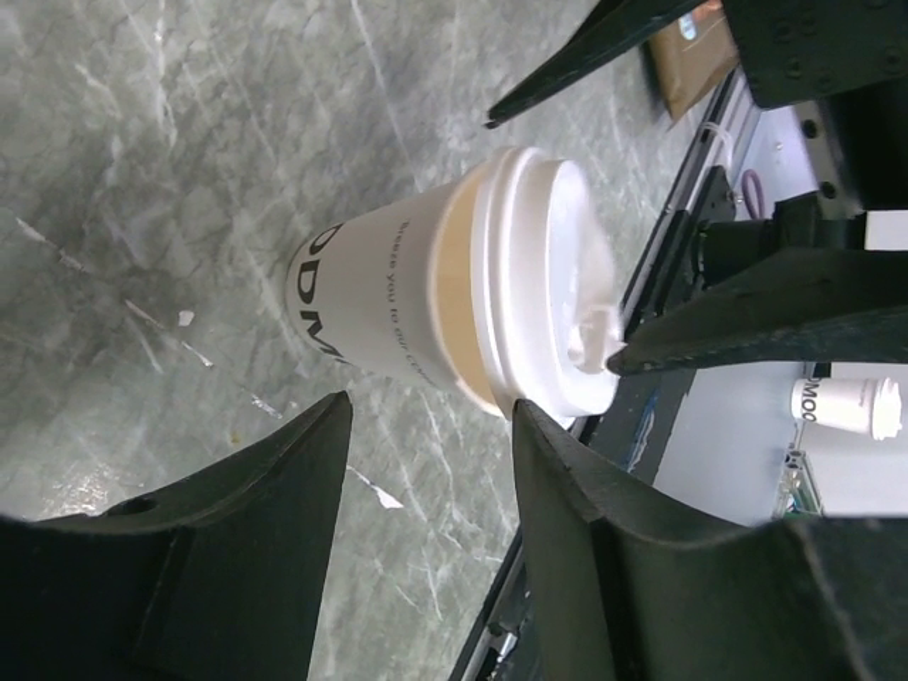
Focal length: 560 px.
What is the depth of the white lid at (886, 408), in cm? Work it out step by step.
Actual size ≈ 8.4 cm
Edges: (886, 378), (886, 437)
Apparent size = 437 - 378 = 59 px
Depth = focal length × actual size / apparent size = 560 × 8.4 / 59 = 79.7 cm
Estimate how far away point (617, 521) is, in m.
0.070
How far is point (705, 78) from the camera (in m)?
0.479
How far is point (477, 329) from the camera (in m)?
0.142
